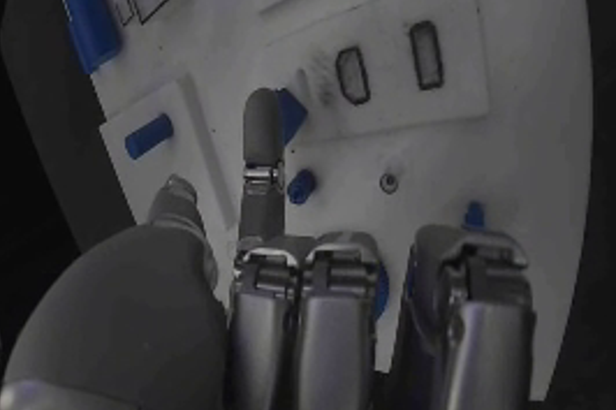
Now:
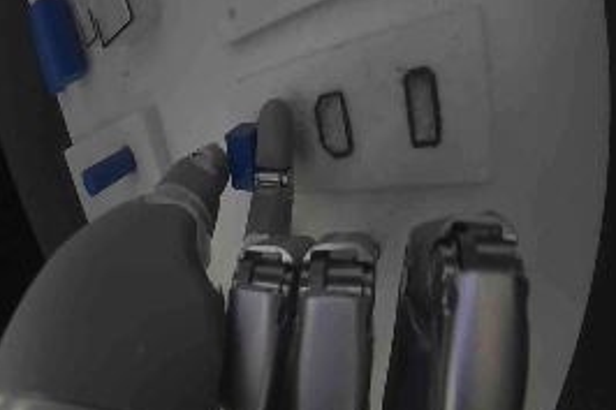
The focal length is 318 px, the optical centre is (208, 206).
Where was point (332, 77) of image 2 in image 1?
[349, 35]
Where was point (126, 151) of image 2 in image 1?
[163, 118]
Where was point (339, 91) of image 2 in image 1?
[356, 47]
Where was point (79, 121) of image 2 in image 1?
[114, 96]
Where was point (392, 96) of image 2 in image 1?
[400, 47]
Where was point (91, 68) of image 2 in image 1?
[125, 46]
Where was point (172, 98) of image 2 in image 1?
[206, 66]
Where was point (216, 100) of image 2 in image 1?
[247, 64]
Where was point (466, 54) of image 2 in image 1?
[460, 8]
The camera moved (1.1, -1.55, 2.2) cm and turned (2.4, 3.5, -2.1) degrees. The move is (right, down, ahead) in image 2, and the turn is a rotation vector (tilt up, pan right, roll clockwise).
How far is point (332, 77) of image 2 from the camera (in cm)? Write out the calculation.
Match in image 1: (349, 35)
Lens distortion: too large to triangulate
Estimated depth ≈ 12.1 cm
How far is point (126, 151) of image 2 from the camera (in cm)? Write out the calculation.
Match in image 1: (163, 118)
Lens distortion: too large to triangulate
Estimated depth ≈ 22.3 cm
